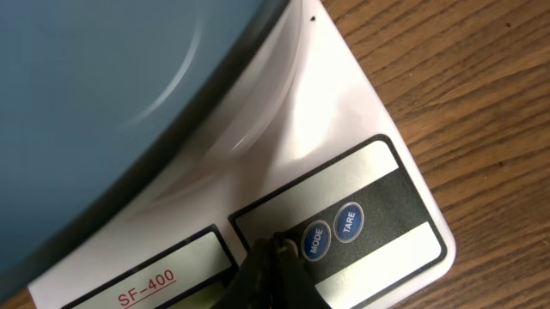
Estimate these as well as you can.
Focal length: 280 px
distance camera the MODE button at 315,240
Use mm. 106 mm
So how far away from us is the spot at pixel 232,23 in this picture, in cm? 9.9 cm
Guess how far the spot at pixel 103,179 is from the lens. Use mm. 96 mm
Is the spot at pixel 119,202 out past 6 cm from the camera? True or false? true
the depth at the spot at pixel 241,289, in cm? 6.1 cm
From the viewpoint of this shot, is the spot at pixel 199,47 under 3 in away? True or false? false
